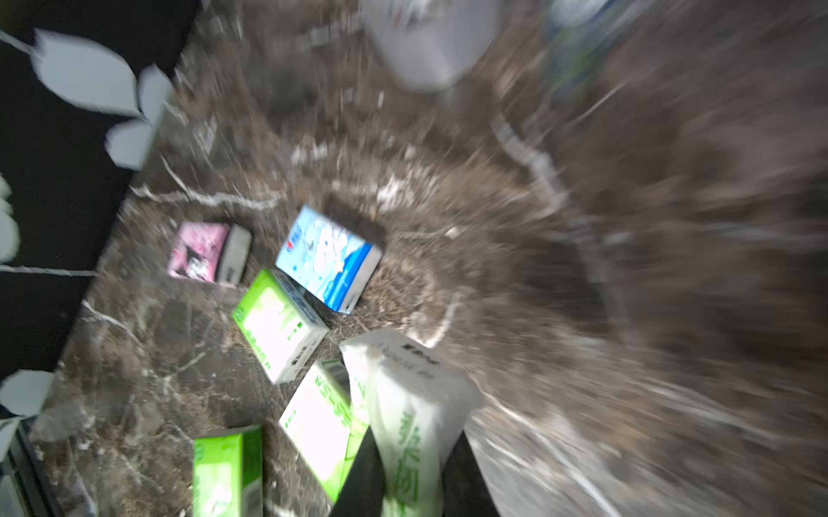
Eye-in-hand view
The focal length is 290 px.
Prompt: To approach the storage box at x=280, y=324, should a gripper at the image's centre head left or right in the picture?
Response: left

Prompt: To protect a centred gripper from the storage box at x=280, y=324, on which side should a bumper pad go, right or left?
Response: left

